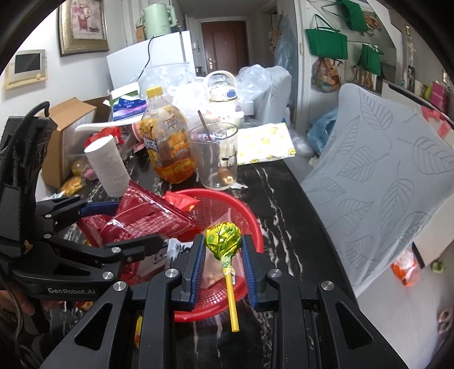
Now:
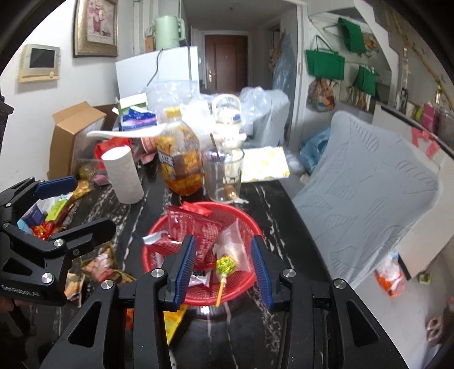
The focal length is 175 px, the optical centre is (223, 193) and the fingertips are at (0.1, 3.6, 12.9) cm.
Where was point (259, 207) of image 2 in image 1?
[260, 192]
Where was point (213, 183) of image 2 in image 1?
[206, 167]
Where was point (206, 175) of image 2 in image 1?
[197, 158]
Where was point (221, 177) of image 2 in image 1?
[217, 160]
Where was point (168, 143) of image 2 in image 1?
[150, 125]
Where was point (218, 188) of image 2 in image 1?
[213, 172]
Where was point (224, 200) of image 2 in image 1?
[220, 186]
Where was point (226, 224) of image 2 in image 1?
[218, 214]
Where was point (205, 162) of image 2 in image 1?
[194, 143]
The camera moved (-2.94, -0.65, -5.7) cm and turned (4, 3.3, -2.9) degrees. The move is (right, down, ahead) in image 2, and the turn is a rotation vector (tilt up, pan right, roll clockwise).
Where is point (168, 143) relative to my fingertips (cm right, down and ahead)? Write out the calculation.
Match in image 1: (150, 125)
Lens distortion: too large to triangulate
Estimated depth ≈ 32.9 cm
Right of the camera ≈ -10.9 cm
Down from the camera ≈ -10.1 cm
Offset = (right, down, depth) − fingertips = (-10.9, -10.1, 32.9) − (0.1, 3.6, 12.9) = (-11.0, -13.7, 20.0) cm
Would closing now pinch that exact spot? no
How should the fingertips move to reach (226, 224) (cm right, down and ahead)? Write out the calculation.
Match in image 1: (218, 214)
Lens distortion: small
Without the rotation = (218, 214) rotated by (-4, -3.3, 2.9) degrees = (206, 226)
Shift in x = 206 − 226 = -20 px
Pixels from centre = 206 − 223 = -17 px
Depth = (focal length × move right − pixels from centre × move ahead) ÷ shift = (175 × (-2.94) − (-17) × (-5.7)) ÷ (-20) = (-514.5 − 96.9) ÷ (-20) = -611.4 ÷ (-20) = 30.6 cm
Right of the camera = (x − centre x) × depth ÷ focal length = (226 − 223) × 30.6 ÷ 175 = 0.5 cm
Down from the camera = (y − centre y) × depth ÷ focal length = (224 − 193) × 30.6 ÷ 175 = 5.4 cm
Offset = (right, down, depth) − fingertips = (0.5, 5.4, 30.6) − (0.1, 3.6, 12.9) = (0.4, 1.8, 17.7) cm
Would closing now pinch that exact spot? no
